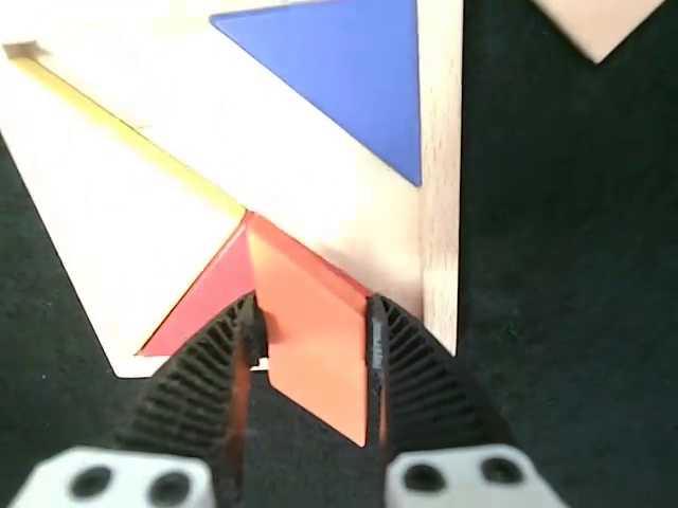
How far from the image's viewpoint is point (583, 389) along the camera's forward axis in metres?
0.178

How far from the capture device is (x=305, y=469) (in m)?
0.208

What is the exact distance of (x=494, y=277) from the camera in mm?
155

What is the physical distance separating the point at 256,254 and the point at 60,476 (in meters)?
0.069

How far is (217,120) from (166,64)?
0.018 metres

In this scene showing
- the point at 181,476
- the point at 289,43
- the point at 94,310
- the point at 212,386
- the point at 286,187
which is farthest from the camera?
the point at 94,310

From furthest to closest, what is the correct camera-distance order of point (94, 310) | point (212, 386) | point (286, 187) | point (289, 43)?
point (94, 310) → point (286, 187) → point (289, 43) → point (212, 386)

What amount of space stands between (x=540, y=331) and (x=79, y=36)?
16.4cm

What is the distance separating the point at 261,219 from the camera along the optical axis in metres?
0.143

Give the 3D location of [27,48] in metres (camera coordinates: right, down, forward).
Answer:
(-0.079, -0.052, 0.125)

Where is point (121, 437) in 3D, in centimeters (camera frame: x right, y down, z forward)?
(-3.6, 3.3, 8.3)

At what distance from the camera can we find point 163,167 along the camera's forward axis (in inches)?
5.36

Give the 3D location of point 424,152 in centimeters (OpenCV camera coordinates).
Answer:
(2.5, -2.6, 13.2)

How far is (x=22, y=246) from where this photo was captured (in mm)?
156

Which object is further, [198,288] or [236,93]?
[198,288]

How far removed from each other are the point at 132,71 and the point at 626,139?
133mm

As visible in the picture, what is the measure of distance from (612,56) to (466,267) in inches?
2.71

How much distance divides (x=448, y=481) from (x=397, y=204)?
84mm

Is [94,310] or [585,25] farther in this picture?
[94,310]

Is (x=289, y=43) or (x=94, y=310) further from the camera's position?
(x=94, y=310)

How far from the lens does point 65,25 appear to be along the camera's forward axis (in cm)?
12.1

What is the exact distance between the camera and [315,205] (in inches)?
5.66

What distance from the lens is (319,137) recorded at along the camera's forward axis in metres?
0.133
